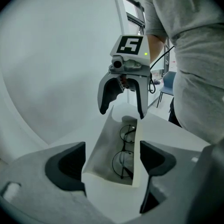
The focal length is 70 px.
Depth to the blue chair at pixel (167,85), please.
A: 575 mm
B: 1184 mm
B

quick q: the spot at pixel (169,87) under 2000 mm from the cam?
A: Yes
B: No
A

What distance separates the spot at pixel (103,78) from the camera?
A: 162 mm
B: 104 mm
A

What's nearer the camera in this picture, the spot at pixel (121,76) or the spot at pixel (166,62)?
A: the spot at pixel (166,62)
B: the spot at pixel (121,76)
B

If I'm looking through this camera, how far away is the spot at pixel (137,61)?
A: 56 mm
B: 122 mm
B

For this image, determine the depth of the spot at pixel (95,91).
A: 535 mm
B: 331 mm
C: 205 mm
A

